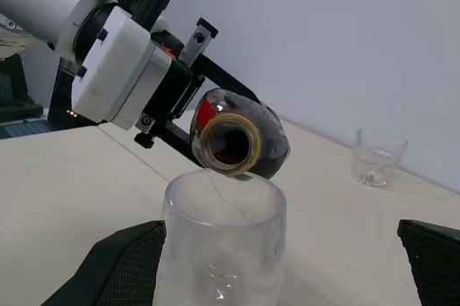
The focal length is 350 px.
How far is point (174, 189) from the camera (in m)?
0.168
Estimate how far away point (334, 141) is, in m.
0.735
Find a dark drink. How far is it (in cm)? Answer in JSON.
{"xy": [271, 156], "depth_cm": 17.7}
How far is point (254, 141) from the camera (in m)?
0.165
